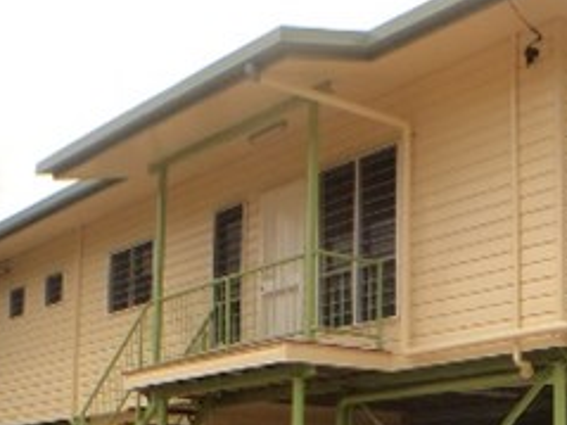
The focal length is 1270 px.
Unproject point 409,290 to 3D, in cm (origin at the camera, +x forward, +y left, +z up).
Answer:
(1181, -118, -73)

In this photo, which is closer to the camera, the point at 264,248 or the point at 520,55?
the point at 520,55

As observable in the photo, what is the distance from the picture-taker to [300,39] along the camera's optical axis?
11162 millimetres

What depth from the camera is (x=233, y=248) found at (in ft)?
50.0

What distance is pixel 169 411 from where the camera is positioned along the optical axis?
14933 mm

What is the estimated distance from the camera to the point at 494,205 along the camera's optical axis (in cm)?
1109

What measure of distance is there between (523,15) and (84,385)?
987 cm

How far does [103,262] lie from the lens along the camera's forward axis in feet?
60.3

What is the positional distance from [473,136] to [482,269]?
1.26 metres

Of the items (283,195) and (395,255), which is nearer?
(395,255)

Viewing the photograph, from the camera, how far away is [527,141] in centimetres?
1086

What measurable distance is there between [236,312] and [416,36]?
16.0 feet

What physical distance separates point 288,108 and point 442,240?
2.18m

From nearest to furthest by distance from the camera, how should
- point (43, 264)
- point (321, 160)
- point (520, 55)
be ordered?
point (520, 55) → point (321, 160) → point (43, 264)

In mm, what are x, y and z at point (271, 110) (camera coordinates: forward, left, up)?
(12898, 107, 1016)

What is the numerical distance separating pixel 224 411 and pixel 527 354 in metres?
5.65

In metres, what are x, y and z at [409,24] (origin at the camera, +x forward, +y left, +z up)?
(10.78, -1.07, 1.58)

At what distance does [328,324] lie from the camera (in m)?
13.0

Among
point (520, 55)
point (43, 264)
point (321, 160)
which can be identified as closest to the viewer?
point (520, 55)

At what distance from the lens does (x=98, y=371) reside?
1793 cm

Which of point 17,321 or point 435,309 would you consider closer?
point 435,309

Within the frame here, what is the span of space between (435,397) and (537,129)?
4582 mm

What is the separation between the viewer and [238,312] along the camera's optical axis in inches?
576
